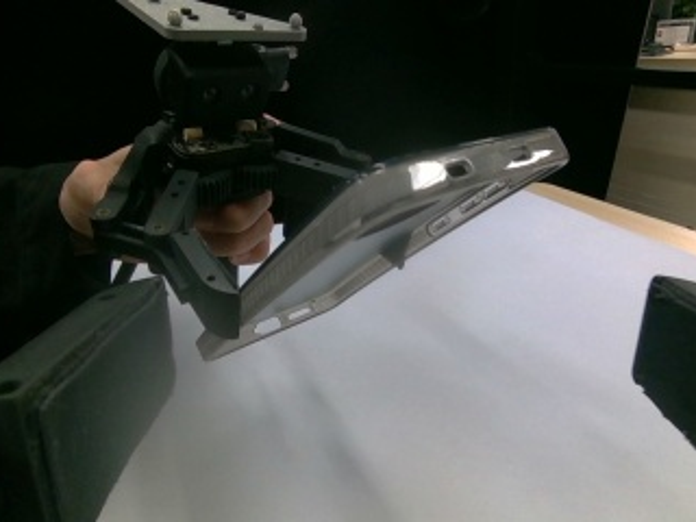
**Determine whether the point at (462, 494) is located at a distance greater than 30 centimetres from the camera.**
no

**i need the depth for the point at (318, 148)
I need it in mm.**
about 244 millimetres

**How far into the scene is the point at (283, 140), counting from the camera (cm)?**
about 24.5 centimetres

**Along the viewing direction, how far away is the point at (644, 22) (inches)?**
about 44.2 inches

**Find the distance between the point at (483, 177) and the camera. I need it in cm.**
about 11.2 centimetres

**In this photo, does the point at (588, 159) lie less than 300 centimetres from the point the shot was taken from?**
yes

